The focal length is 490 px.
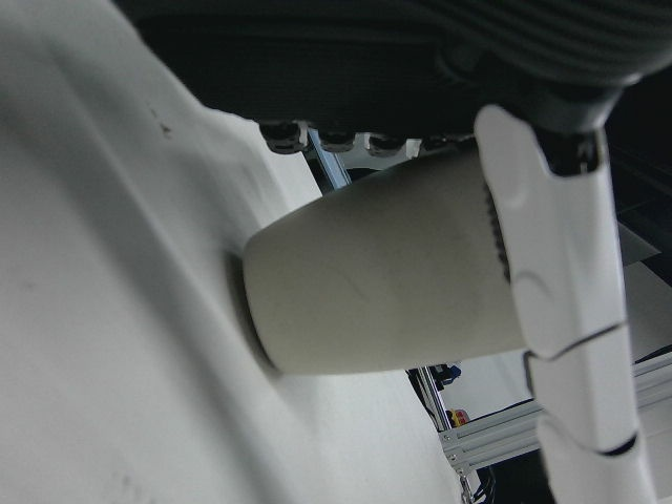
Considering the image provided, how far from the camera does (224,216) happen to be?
18.6 cm

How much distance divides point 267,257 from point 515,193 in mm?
89

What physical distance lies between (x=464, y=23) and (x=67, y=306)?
79 millimetres

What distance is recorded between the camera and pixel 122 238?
0.367 feet

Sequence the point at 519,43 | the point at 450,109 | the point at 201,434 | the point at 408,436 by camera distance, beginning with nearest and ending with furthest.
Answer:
the point at 519,43
the point at 450,109
the point at 201,434
the point at 408,436

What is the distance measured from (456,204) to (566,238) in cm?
5.0

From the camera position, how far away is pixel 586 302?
0.08 metres

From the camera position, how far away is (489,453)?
662 millimetres

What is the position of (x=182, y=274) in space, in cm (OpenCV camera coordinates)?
(-4.3, 0.7, 13.4)

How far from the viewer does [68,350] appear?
83 mm

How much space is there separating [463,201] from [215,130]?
138 mm

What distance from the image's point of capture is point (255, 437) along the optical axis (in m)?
0.14

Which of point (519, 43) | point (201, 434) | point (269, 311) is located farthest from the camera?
point (269, 311)

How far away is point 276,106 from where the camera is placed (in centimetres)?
9.0

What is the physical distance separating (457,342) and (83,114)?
111mm

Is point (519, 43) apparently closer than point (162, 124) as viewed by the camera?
Yes

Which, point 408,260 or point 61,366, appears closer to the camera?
point 61,366

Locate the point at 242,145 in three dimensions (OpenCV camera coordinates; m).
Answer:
(-0.050, -0.055, 0.256)

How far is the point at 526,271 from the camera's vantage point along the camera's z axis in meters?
0.08

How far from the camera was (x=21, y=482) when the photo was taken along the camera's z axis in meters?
0.07

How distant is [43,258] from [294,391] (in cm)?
11.9

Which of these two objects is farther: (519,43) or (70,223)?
(70,223)

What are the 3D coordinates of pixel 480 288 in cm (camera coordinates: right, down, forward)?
(3.6, 1.0, 12.3)
